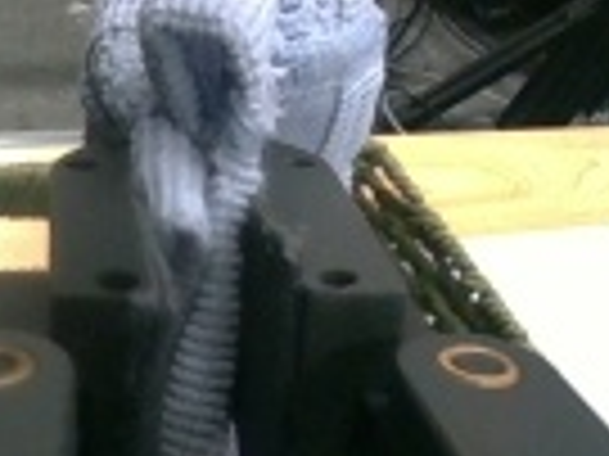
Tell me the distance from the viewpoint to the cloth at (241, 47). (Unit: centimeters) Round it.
11

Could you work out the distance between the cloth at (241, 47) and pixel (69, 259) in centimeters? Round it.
3

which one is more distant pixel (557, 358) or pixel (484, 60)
pixel (484, 60)

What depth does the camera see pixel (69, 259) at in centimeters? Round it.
9

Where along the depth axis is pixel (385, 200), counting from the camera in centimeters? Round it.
34

